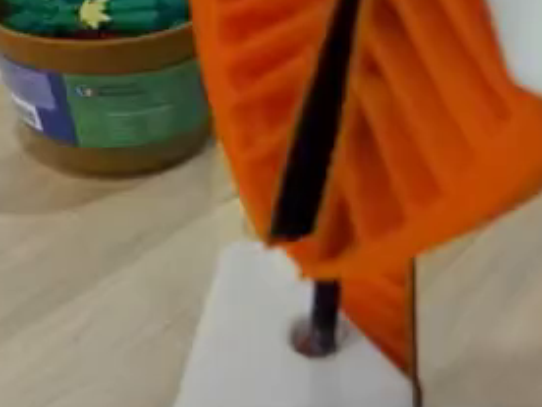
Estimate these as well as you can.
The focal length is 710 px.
**Question:** i need the depth for the white holder at (246, 390)
(A) 22cm
(B) 10cm
**Answer:** B

**Question:** Could you estimate how far pixel (376, 362) is from the camera?
(A) 23cm
(B) 48cm
(C) 11cm
**Answer:** C

**Question:** When you look at this picture and think about how far things are from the camera, which would you say is nearer, pixel (10, 126) or pixel (181, 282)?
(A) pixel (181, 282)
(B) pixel (10, 126)
**Answer:** A

**Question:** Is the camera closer to pixel (321, 390) than to pixel (28, 93)?
(A) No
(B) Yes
**Answer:** B

**Question:** 5cm: is pixel (513, 36) farther than that from the camera?
(A) Yes
(B) No
**Answer:** A

**Question:** What is the depth value of pixel (305, 42)?
(A) 13cm
(B) 9cm
**Answer:** A

**Question:** I'm wondering how far the white holder at (246, 390) is from pixel (28, 93).
(A) 67cm
(B) 11cm
(C) 20cm
(D) 37cm
**Answer:** D

